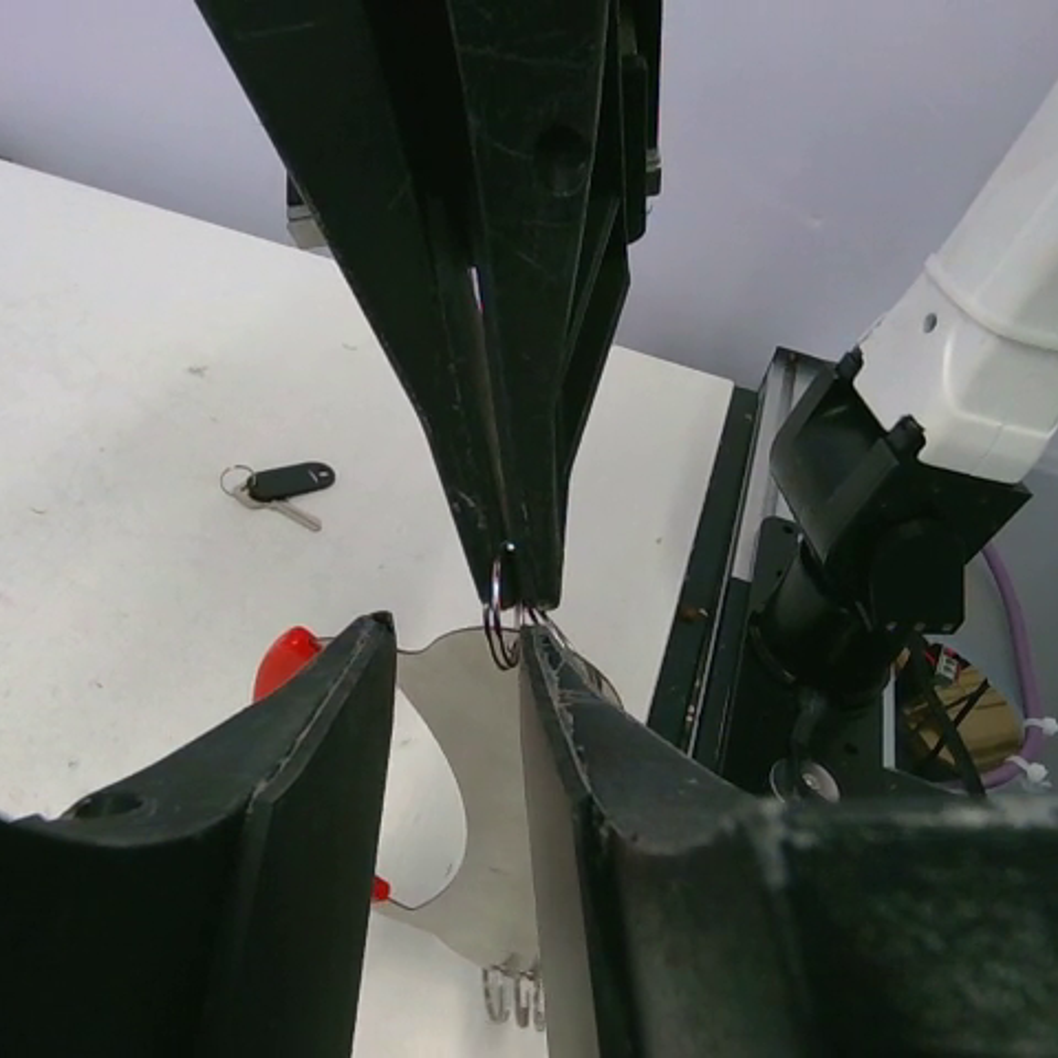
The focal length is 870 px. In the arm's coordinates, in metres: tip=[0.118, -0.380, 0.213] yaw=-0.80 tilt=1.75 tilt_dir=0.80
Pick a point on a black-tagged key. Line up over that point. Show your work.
Black-tagged key: pixel (300, 479)
Spot straight below the gripper: (367, 1053)
Error right in the image: about -0.068 m
Error up in the image: about 0.273 m
Image right, in the arm's axes = (cos(yaw), sin(yaw)) = (cos(-0.80), sin(-0.80)) = (0.697, -0.717)
Image up, in the arm's axes = (-sin(yaw), cos(yaw)) = (0.717, 0.697)
Move = error right * image right + error up * image up = -0.068 * (0.697, -0.717) + 0.273 * (0.717, 0.697) = (0.148, 0.239) m
Goal = tip + move = (0.118, -0.380) + (0.148, 0.239) = (0.266, -0.141) m
Length of the move = sqrt(0.148^2 + 0.239^2) = 0.281 m
Lined up before the move (within 0.02 m)? 0.281 >= 0.02, so no
